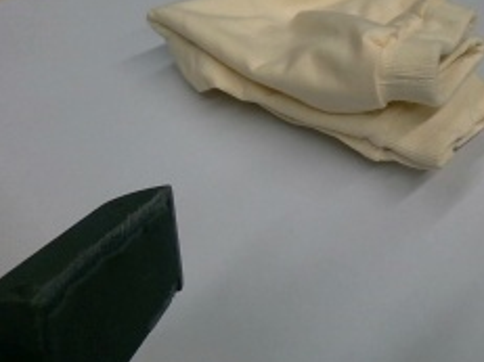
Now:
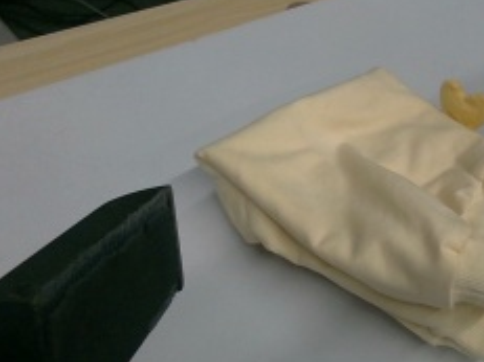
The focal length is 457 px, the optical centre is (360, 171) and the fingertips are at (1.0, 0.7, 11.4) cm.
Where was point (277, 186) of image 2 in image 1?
[222, 32]
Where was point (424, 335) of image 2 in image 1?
[366, 151]
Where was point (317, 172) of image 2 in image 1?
[266, 31]
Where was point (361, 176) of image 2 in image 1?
[304, 24]
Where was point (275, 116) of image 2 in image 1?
out of view
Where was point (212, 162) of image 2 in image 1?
[161, 19]
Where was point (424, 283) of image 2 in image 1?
[351, 78]
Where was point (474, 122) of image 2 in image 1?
out of view
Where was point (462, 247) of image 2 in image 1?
[385, 42]
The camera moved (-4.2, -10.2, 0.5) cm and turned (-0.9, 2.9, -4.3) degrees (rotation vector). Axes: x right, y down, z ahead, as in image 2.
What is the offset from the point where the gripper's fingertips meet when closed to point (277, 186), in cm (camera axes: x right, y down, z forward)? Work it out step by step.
In image 1: (222, 32)
Lens distortion: small
With the camera's turn undone = (222, 32) rotated by (0.9, -2.9, 4.3) degrees = (207, 11)
Parallax in y = 11 - 186 = -175 px
Pixels from centre = 11 - 171 = -160 px
Depth = (focal length · move down - pixels from centre · move ahead) / parallax = (457 · (-10.2) - (-160) · 0.5) / (-175) = (-4661.4 - (-80)) / (-175) = -4581.4 / (-175) = 26.2 cm
Right of the camera = (x - centre x) · depth / focal length = (277 - 360) · 26.2 / 457 = -4.8 cm
Down from the camera = (y - centre y) · depth / focal length = (186 - 171) · 26.2 / 457 = 0.9 cm
Offset = (right, down, depth) - fingertips = (-4.8, 0.9, 26.2) - (1.0, 0.7, 11.4) = (-5.8, 0.2, 14.8) cm
Would closing now pinch that exact spot? no
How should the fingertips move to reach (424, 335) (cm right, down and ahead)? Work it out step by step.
In image 1: (366, 151)
Lens distortion: small
With the camera's turn undone = (366, 151) rotated by (0.9, -2.9, 4.3) degrees = (345, 143)
Parallax in y = 143 - 335 = -192 px
Pixels from centre = 143 - 171 = -28 px
Depth = (focal length · move down - pixels from centre · move ahead) / parallax = (457 · (-10.2) - (-28) · 0.5) / (-192) = (-4661.4 - (-14)) / (-192) = -4647.4 / (-192) = 24.2 cm
Right of the camera = (x - centre x) · depth / focal length = (424 - 360) · 24.2 / 457 = 3.4 cm
Down from the camera = (y - centre y) · depth / focal length = (335 - 171) · 24.2 / 457 = 8.7 cm
Offset = (right, down, depth) - fingertips = (3.4, 8.7, 24.2) - (1.0, 0.7, 11.4) = (2.4, 8.0, 12.8) cm
Would closing now pinch that exact spot? no
